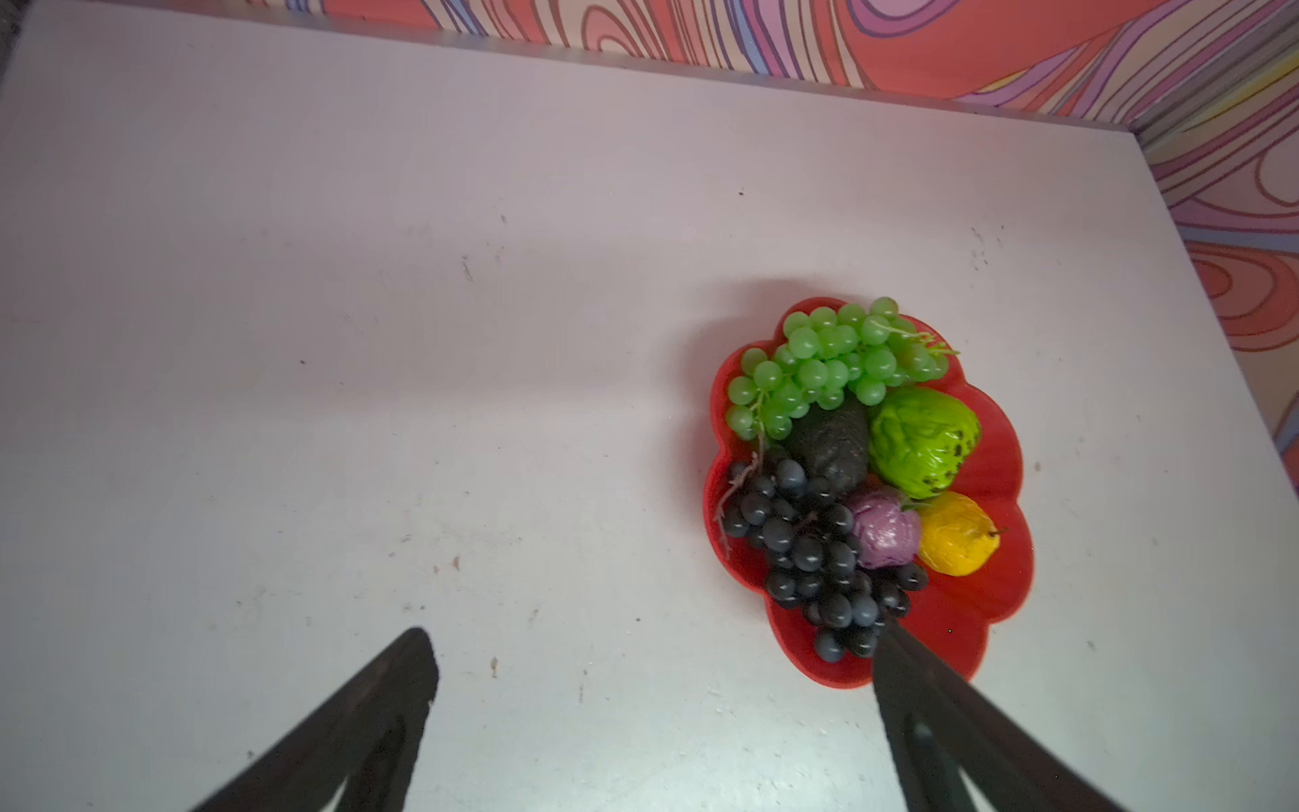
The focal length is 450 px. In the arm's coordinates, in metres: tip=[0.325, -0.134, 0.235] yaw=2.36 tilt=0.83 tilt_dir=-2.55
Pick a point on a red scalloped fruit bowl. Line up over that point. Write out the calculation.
Red scalloped fruit bowl: at (958, 607)
Spot straight below the gripper: (576, 601)
Gap right in the picture ≈ 0.263 m
Gap up in the picture ≈ -0.007 m
Picture right, in the arm's axes = (cos(yaw), sin(yaw)) = (cos(2.36), sin(2.36)) = (-0.710, 0.704)
Picture up, in the arm's axes = (-sin(yaw), cos(yaw)) = (-0.704, -0.710)
Move = gap right × picture right + gap up × picture up = 0.263 × (-0.710, 0.704) + (-0.007) × (-0.704, -0.710) = (-0.182, 0.190) m
New position = tip + move = (0.325, -0.134) + (-0.182, 0.190) = (0.143, 0.056) m
Distance to move = √((-0.182)² + 0.190²) = 0.263 m
Already lined up (within 0.02 m)? 0.263 ≥ 0.02, so no
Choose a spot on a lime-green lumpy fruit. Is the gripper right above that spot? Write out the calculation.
Lime-green lumpy fruit: at (927, 432)
Spot straight below the gripper: (576, 601)
Gap right in the picture ≈ 0.225 m
Gap up in the picture ≈ 0.098 m
Picture right, in the arm's axes = (cos(yaw), sin(yaw)) = (cos(2.36), sin(2.36)) = (-0.710, 0.704)
Picture up, in the arm's axes = (-sin(yaw), cos(yaw)) = (-0.704, -0.710)
Move = gap right × picture right + gap up × picture up = 0.225 × (-0.710, 0.704) + 0.098 × (-0.704, -0.710) = (-0.229, 0.089) m
New position = tip + move = (0.325, -0.134) + (-0.229, 0.089) = (0.096, -0.045) m
Distance to move = √((-0.229)² + 0.089²) = 0.246 m
Lined up (within 0.02 m)? 0.246 ≥ 0.02, so no
